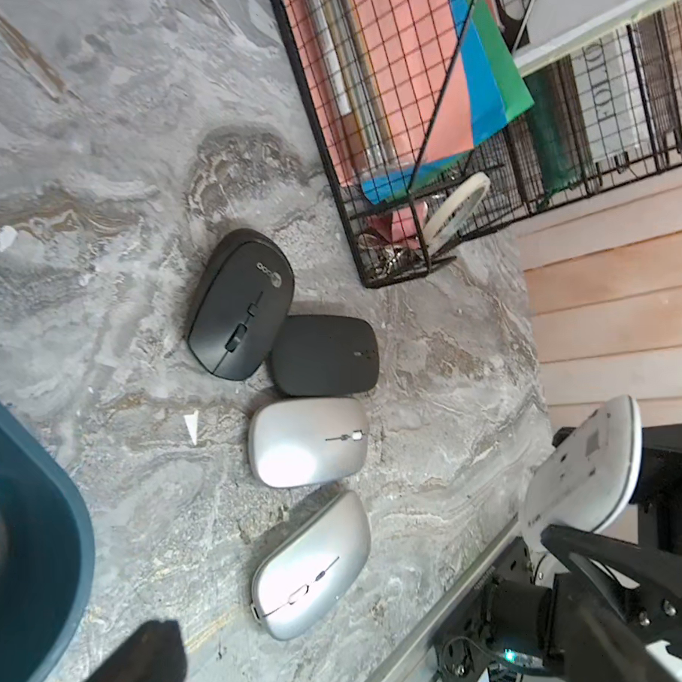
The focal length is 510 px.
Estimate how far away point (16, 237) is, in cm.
24.9
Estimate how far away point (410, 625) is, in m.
0.442
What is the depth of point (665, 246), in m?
0.643
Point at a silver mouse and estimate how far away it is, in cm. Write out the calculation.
Location: (310, 569)
Edges: (258, 619), (368, 521)
Span in pixels = sqrt((368 - 258)^2 + (619 - 521)^2) = 147 px
True span ≈ 10.2 cm
Distance from the camera = focal length * true span / span in pixels = 510 * 10.2 / 147 = 35.4 cm
